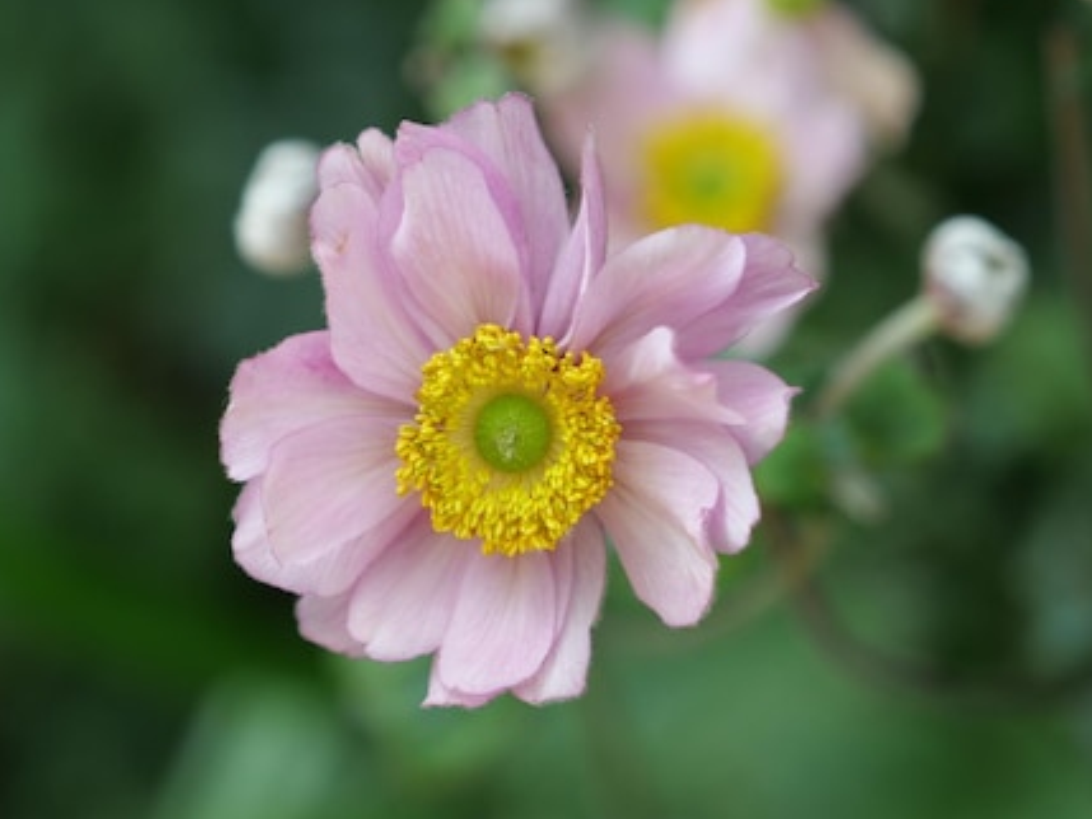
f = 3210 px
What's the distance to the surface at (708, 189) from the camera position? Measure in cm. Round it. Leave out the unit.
43

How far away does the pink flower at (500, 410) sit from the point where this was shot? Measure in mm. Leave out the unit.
324

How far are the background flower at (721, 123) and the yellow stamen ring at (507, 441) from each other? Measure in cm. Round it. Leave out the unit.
11

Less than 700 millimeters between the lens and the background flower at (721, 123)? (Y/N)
Y.

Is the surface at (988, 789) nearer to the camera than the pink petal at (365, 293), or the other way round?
pink petal at (365, 293)

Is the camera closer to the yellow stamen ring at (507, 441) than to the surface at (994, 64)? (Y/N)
Y.

